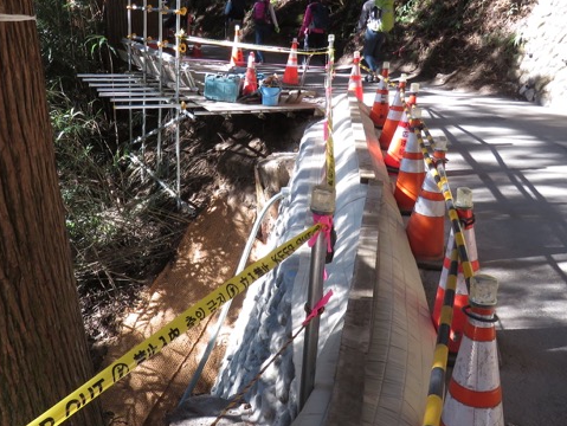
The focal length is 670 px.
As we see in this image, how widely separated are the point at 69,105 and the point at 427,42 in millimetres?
9110

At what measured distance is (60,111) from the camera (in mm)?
10072

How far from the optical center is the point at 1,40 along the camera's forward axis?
2.08 meters

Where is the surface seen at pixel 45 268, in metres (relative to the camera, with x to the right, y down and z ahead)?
(-0.87, 0.20, 2.39)

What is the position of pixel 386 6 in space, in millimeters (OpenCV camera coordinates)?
(1790, -3613, 11705)

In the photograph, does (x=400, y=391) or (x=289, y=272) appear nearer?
(x=400, y=391)

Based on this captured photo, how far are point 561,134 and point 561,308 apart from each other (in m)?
5.30

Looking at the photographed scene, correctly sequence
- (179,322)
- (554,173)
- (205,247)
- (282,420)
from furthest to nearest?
(205,247), (554,173), (282,420), (179,322)

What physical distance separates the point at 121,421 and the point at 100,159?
16.6 feet

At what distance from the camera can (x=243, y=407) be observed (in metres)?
3.76

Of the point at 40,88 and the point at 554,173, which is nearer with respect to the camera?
the point at 40,88

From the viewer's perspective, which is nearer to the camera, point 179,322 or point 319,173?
point 179,322

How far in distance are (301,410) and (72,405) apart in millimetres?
1245

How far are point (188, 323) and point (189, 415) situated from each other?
1690 mm

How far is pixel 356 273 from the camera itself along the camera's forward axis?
3.31 metres

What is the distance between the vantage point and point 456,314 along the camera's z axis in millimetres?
3796

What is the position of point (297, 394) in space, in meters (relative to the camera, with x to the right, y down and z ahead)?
(0.06, 0.82, 3.10)

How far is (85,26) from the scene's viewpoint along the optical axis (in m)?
11.8

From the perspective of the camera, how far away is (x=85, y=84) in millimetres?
11274

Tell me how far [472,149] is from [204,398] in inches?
213

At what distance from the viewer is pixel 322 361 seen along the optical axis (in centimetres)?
302

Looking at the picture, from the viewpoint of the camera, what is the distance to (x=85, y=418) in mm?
2663

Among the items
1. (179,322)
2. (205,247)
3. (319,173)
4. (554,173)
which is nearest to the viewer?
(179,322)
